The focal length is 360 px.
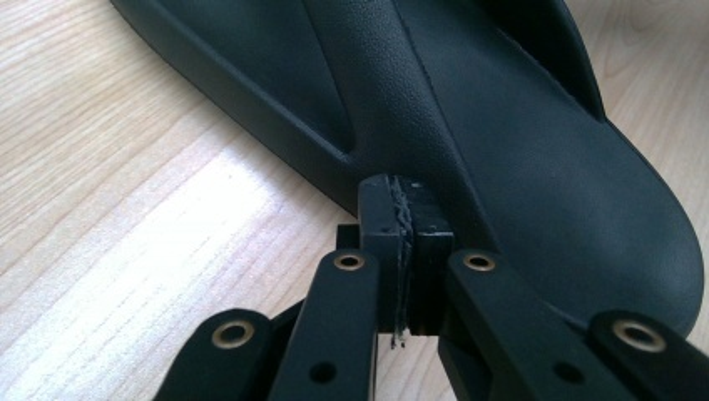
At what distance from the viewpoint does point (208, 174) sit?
12.6 cm

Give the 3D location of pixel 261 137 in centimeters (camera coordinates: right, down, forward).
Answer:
(-3.3, -2.2, 13.0)

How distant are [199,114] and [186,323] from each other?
2.85 inches

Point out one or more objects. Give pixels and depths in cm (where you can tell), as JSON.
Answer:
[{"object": "black sandal", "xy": [519, 142]}, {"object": "pale wood table", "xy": [124, 208], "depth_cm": 11.6}]

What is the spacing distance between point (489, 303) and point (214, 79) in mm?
94

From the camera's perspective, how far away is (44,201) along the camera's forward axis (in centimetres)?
11.2

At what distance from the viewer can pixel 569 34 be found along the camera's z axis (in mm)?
167

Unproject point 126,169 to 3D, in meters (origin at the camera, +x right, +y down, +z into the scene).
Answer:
(-0.076, -0.010, 0.120)

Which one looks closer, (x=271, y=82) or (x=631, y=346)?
(x=631, y=346)

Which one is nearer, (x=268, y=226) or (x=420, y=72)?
(x=420, y=72)

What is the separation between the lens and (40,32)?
128mm

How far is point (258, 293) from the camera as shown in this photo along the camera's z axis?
11.8cm

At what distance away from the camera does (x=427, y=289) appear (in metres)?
0.081

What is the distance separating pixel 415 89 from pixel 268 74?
0.146 feet

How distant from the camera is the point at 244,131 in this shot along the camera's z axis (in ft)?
0.438

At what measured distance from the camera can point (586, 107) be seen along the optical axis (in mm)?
178

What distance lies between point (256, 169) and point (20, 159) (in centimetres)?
7.2

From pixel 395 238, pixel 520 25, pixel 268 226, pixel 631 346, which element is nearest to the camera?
pixel 631 346
